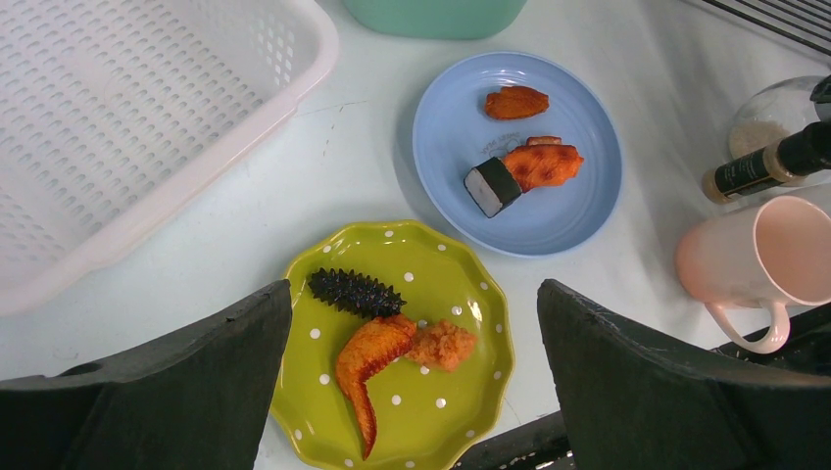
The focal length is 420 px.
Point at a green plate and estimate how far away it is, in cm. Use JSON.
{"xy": [437, 406], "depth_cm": 32.8}
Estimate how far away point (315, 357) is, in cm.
31.9
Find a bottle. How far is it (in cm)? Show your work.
Pixel: (795, 157)
Endpoints: (764, 148), (776, 185)
Span in pixels = sqrt((776 - 764)^2 + (185 - 148)^2) = 39 px
Physical span: about 3.5 cm
Depth = focal length * physical span / span in pixels = 420 * 3.5 / 39 = 37.7 cm
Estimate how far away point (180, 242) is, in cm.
32.7
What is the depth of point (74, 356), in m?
0.296
